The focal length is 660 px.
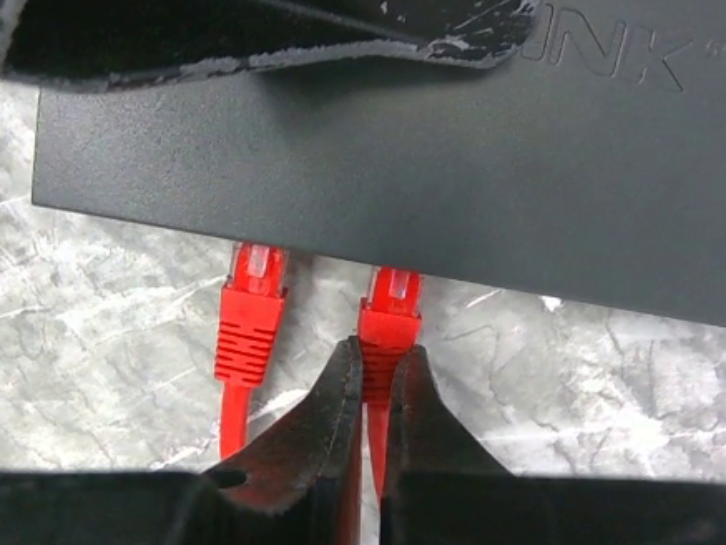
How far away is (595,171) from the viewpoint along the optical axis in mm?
124

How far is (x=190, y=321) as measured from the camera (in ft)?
0.52

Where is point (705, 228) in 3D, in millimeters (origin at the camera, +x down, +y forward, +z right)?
(-9, 127, 69)

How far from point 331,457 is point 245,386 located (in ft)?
0.23

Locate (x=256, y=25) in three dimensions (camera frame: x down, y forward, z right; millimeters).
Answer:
(-29, 78, -12)

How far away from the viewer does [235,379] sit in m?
0.15

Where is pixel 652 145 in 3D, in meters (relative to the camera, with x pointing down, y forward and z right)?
(-0.025, 0.123, 0.056)

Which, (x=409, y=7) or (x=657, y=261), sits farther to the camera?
(x=657, y=261)

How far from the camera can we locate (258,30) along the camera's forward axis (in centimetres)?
7.9

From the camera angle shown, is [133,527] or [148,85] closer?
[133,527]

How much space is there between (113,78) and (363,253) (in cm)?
6.7

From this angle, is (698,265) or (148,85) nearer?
(148,85)

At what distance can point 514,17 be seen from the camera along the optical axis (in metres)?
0.09

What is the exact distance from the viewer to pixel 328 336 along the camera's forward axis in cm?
15.8

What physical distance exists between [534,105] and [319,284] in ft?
0.21

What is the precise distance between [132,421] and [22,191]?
0.06 meters

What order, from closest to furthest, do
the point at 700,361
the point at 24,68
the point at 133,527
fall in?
the point at 133,527, the point at 24,68, the point at 700,361

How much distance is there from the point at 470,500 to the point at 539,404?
13.8cm

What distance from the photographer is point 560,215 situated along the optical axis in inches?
4.98

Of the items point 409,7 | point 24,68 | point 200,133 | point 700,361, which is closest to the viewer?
point 24,68

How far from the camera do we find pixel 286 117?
0.12 meters

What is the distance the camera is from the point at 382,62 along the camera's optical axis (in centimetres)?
12.0

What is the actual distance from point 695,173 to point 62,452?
158 millimetres
